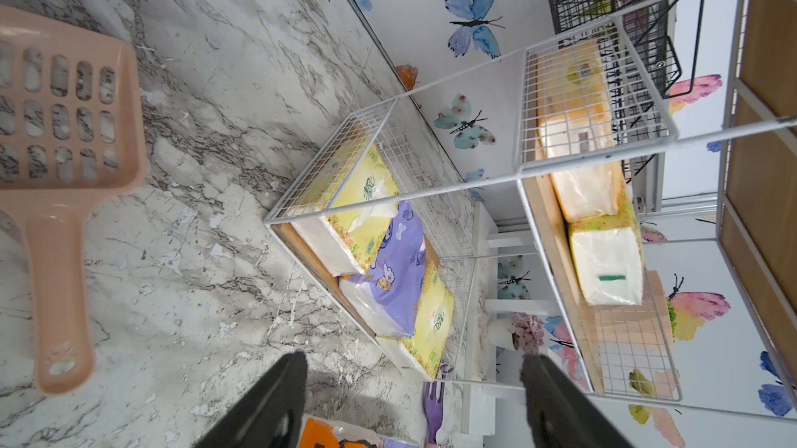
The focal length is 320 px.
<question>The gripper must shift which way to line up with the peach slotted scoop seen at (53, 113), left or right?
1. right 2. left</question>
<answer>2</answer>
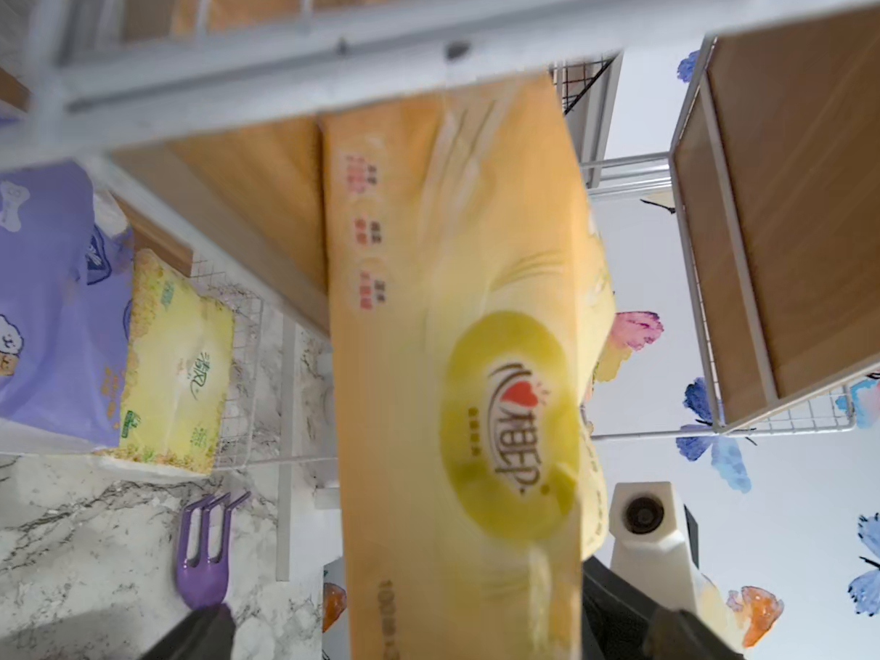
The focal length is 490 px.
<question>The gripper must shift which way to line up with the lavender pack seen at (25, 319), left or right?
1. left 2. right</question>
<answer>1</answer>
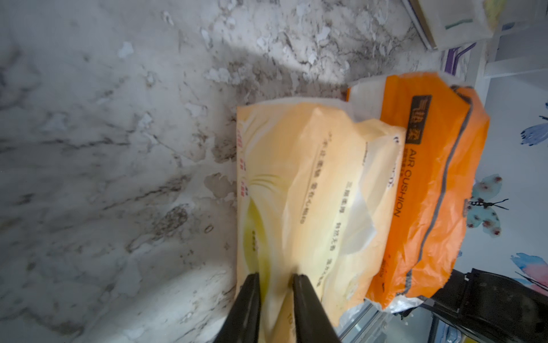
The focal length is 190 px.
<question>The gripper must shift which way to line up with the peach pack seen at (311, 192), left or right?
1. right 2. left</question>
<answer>1</answer>
